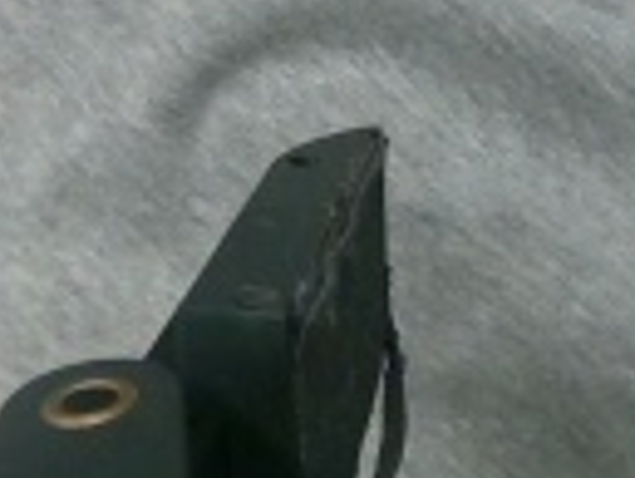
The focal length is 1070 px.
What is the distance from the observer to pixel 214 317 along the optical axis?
72 mm

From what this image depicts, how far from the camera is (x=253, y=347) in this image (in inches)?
2.83

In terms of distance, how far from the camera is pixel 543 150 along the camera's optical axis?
6.09 inches

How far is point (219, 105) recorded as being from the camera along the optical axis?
158 millimetres

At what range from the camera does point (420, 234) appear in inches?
5.92

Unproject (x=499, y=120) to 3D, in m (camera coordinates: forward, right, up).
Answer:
(0.154, 0.027, 0.017)

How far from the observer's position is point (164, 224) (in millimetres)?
158

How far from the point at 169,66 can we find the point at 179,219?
2.2 cm

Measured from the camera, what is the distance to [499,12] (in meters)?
0.155

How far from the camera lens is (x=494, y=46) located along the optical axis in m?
0.155

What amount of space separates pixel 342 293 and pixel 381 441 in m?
0.063

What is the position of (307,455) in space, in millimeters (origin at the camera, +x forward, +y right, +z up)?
(74, 0, -14)

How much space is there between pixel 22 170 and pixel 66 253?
15 mm

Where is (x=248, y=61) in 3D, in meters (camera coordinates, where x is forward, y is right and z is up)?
(0.157, -0.009, 0.026)

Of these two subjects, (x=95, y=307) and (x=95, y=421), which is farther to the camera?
(x=95, y=307)

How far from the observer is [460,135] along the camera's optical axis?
6.05 inches

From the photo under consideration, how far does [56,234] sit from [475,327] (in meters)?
0.061

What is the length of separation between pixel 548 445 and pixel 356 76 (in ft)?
0.191

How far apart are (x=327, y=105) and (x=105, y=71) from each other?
33 millimetres

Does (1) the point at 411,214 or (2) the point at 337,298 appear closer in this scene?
(2) the point at 337,298

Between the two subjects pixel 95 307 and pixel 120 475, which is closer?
pixel 120 475
